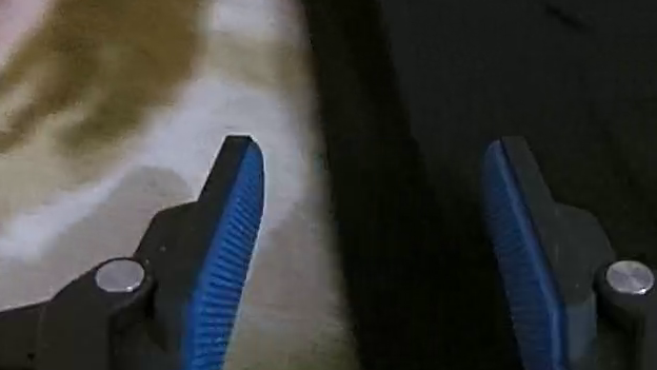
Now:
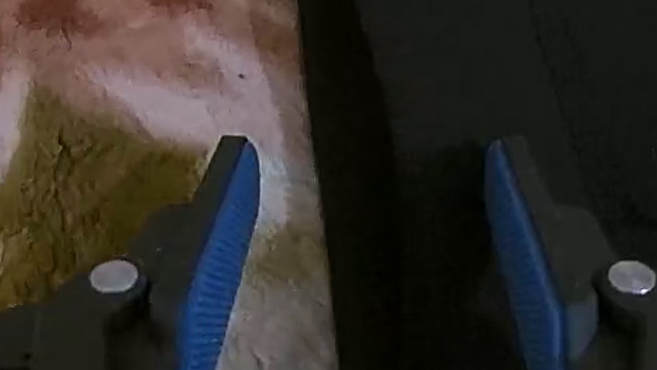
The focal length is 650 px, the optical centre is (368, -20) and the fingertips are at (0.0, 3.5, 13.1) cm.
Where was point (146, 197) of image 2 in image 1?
[160, 23]
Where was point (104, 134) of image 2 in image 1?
out of view
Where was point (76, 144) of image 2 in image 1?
out of view
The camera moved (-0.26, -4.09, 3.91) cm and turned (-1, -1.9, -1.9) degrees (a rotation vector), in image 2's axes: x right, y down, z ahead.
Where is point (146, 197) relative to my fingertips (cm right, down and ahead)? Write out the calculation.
Same point in image 1: (160, 23)
Lens distortion: too large to triangulate
Depth by eye ≈ 13.2 cm
Right of the camera ≈ -4.9 cm
Down from the camera ≈ 4.8 cm
Offset = (right, down, depth) − fingertips = (-4.9, 4.8, 13.2) − (0.0, 3.5, 13.1) = (-4.9, 1.3, 0.1) cm
Between the fingers? maybe
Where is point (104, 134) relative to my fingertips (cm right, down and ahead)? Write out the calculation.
Same point in image 1: out of view, so can't triangulate
Depth by eye ≈ 13.9 cm
Right of the camera ≈ -6.1 cm
Down from the camera ≈ 3.6 cm
Offset = (right, down, depth) − fingertips = (-6.1, 3.6, 13.9) − (0.0, 3.5, 13.1) = (-6.1, 0.1, 0.8) cm
Between the fingers? no
